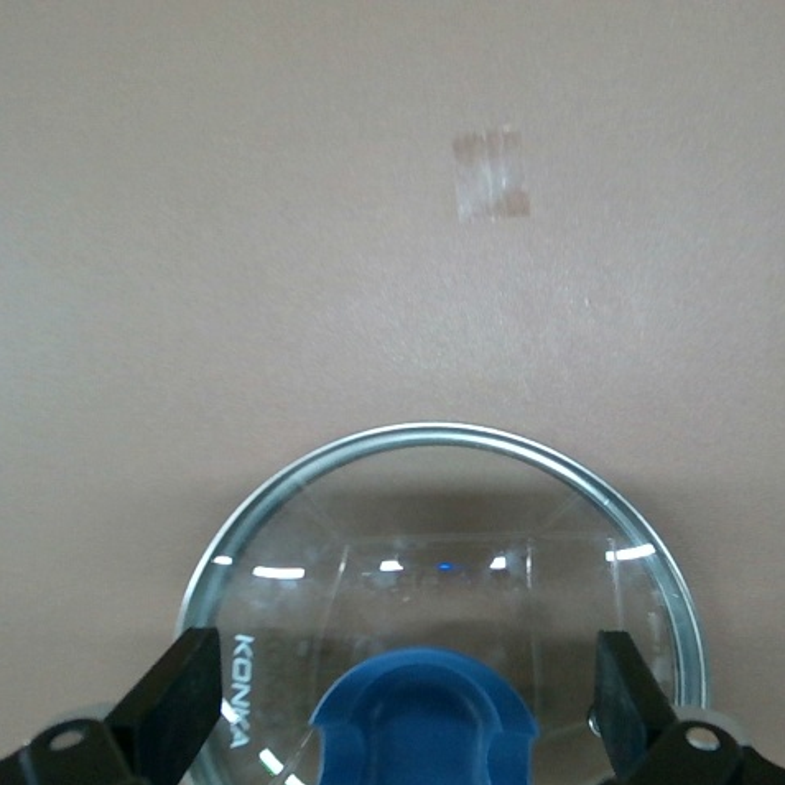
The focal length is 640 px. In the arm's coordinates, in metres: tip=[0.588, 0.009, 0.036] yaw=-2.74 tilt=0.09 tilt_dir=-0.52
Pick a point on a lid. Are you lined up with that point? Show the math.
Lid: pixel (463, 538)
Going straight down, the gripper lands at: (411, 643)
Offset right in the picture ≈ 0.011 m
Offset up in the picture ≈ 0.017 m
Picture right, in the arm's axes = (cos(yaw), sin(yaw)) = (cos(-2.74), sin(-2.74)) = (-0.920, -0.391)
Picture up, in the arm's axes = (-sin(yaw), cos(yaw)) = (0.391, -0.920)
Move = offset right × picture right + offset up × picture up = 0.011 × (-0.920, -0.391) + 0.017 × (0.391, -0.920) = (-0.003, -0.020) m
Goal = tip + move = (0.588, 0.009) + (-0.003, -0.020) = (0.585, -0.011) m
Distance to move = √((-0.003)² + (-0.020)²) = 0.02022 m
Lined up (within 0.02 m)? 0.02022 ≥ 0.02, so no
